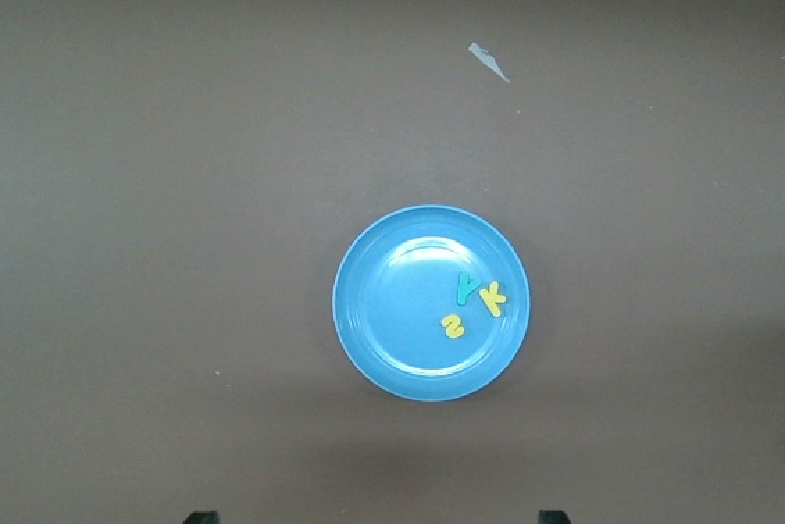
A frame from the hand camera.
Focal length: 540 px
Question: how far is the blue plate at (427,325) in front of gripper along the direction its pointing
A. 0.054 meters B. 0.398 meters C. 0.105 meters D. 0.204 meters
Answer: B

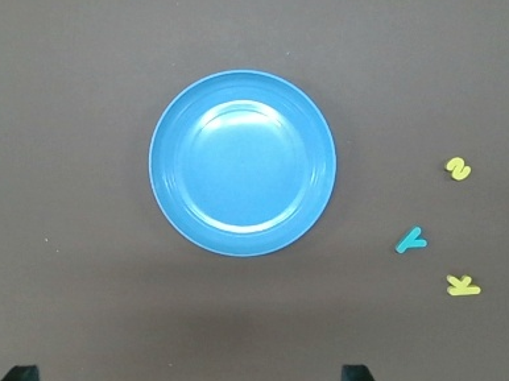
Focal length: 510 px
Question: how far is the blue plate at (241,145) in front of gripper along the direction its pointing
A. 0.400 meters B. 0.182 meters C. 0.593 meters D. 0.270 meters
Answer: A

